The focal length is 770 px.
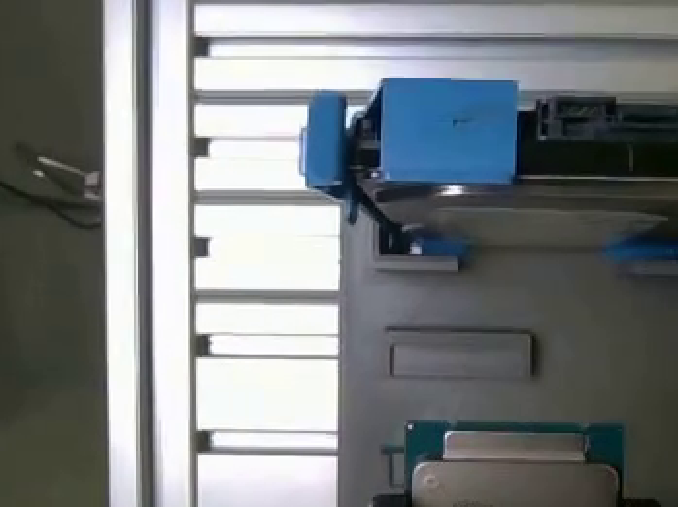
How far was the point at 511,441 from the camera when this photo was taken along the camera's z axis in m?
0.14

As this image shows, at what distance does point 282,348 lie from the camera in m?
0.32

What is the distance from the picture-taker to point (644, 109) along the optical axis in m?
0.14

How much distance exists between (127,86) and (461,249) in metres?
0.15

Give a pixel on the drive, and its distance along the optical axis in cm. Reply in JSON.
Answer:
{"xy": [607, 189], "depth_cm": 14.8}

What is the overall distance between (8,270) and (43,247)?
6.6cm

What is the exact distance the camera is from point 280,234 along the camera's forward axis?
31.6 cm

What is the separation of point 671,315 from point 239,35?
0.20m

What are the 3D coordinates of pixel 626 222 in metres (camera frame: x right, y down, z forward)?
(0.078, -0.009, 0.200)

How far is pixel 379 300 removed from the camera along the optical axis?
0.30 m

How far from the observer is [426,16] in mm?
307

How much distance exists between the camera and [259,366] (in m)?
0.32

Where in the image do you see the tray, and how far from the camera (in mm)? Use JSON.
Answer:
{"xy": [607, 340], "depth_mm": 285}

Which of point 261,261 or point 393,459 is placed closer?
point 393,459

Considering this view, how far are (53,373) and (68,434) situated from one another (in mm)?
95

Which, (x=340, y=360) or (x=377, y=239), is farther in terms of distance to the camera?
(x=340, y=360)

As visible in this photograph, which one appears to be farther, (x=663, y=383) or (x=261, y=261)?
(x=261, y=261)

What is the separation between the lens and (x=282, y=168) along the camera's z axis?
0.32 metres

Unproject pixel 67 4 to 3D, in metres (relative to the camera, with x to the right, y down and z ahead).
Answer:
(-0.391, -0.361, 1.204)
